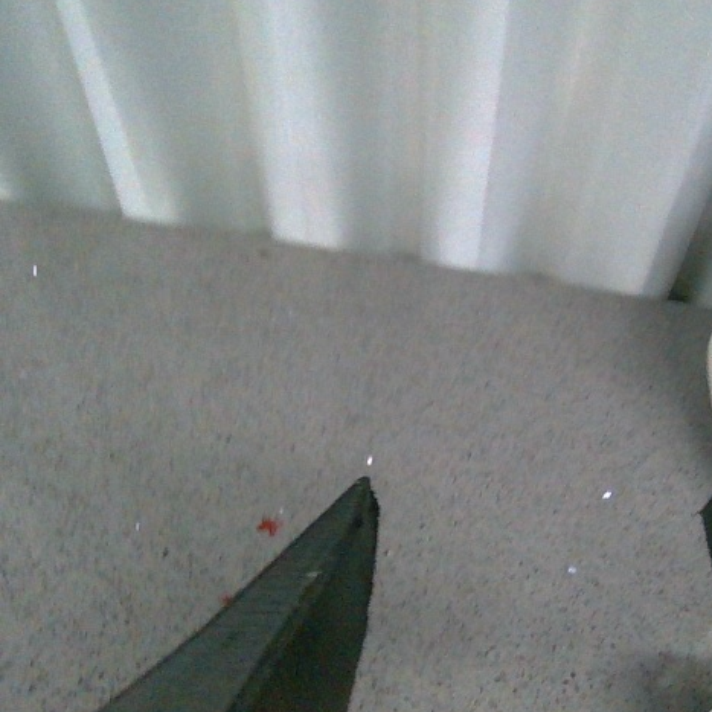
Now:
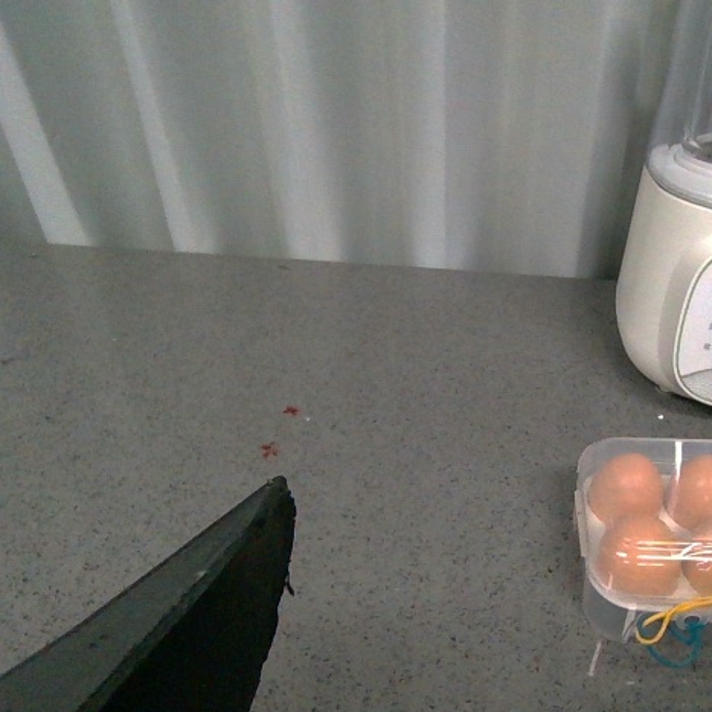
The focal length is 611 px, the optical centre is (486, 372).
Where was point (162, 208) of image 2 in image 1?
[104, 158]
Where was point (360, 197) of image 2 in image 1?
[372, 170]
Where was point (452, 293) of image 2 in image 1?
[484, 311]
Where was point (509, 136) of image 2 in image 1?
[584, 109]
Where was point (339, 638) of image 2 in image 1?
out of view
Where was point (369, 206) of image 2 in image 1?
[383, 182]
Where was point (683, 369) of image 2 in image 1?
out of view
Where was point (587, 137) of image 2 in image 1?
[691, 124]
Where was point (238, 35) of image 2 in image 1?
out of view
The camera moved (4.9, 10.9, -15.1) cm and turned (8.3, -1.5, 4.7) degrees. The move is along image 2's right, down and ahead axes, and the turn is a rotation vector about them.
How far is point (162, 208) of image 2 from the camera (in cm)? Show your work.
Match in image 1: (104, 158)
Lens distortion: small
Without the rotation = (104, 158) rotated by (-8.3, 1.5, -4.7) degrees = (127, 285)
Disparity in y = 285 - 208 = 77 px
Pixels from centre = 285 - 372 = -87 px
Depth = (focal length * move down - pixels from centre * move ahead) / disparity = (611 * 10.9 - (-87) * (-15.1)) / 77 = (6659.9 - 1313.7) / 77 = 5346.2 / 77 = 69.4 cm
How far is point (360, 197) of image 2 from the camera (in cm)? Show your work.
Match in image 1: (372, 170)
Lens distortion: small
Without the rotation = (372, 170) rotated by (-8.3, 1.5, -4.7) degrees = (380, 274)
Disparity in y = 274 - 197 = 77 px
Pixels from centre = 274 - 372 = -98 px
Depth = (focal length * move down - pixels from centre * move ahead) / disparity = (611 * 10.9 - (-98) * (-15.1)) / 77 = (6659.9 - 1479.8) / 77 = 5180.1 / 77 = 67.3 cm
